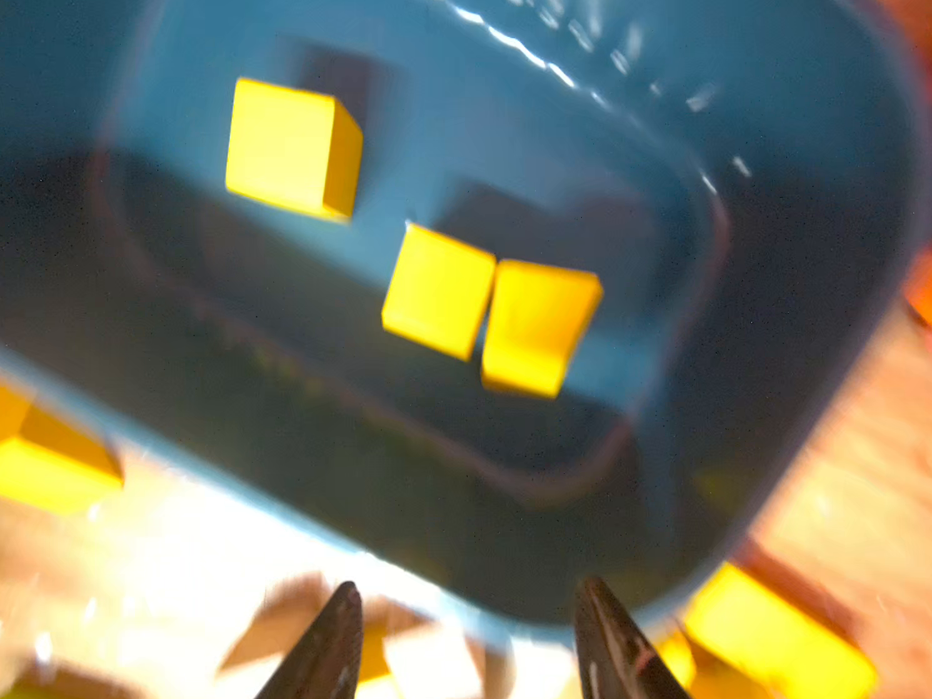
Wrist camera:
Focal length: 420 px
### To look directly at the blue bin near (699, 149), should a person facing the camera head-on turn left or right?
left

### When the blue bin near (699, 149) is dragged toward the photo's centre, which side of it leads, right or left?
left

